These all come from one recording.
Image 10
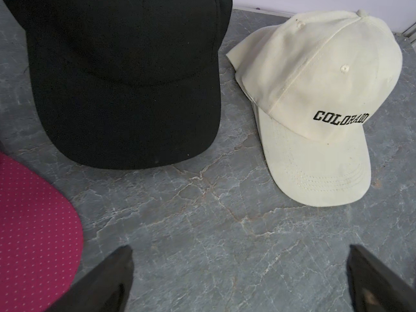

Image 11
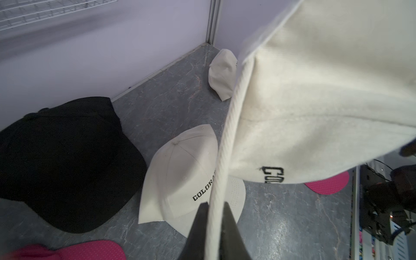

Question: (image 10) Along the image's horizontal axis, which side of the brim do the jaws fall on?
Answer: left

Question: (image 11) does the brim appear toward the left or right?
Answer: left

